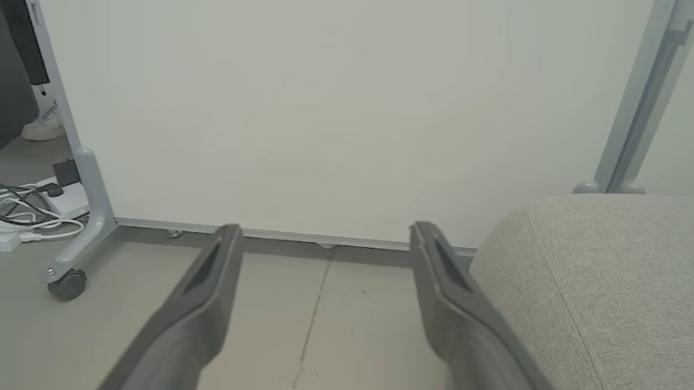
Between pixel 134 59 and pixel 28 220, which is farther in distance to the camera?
pixel 28 220

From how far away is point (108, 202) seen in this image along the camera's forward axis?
0.83m

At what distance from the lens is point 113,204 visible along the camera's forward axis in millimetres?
830

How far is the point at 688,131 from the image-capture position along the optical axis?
0.66 m

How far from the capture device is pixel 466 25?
0.60 meters

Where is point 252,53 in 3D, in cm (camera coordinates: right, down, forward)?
(-15.2, -22.6, 64.0)

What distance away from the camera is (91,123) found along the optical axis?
0.73 m

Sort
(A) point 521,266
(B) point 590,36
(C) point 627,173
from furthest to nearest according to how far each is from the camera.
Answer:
(C) point 627,173 > (B) point 590,36 > (A) point 521,266

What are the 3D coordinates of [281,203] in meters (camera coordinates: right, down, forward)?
(-0.128, 0.017, 0.796)

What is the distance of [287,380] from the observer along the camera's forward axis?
63.3cm

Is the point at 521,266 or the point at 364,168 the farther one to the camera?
the point at 364,168

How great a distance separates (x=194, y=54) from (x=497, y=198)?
57.2 centimetres

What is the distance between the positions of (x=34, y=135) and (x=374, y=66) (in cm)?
138.7

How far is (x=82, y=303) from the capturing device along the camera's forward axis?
0.74 metres

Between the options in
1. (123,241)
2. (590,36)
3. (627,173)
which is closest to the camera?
(590,36)

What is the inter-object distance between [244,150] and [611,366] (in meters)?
0.61

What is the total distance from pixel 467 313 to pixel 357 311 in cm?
70.2

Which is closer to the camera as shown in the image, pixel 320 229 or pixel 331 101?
pixel 331 101

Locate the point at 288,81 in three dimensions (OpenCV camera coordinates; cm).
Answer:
(-9.6, -18.6, 66.0)

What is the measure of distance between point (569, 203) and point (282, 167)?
1.531ft

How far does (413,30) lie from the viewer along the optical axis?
60.7cm

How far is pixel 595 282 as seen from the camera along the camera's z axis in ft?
1.09

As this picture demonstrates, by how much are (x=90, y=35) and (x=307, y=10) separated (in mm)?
369
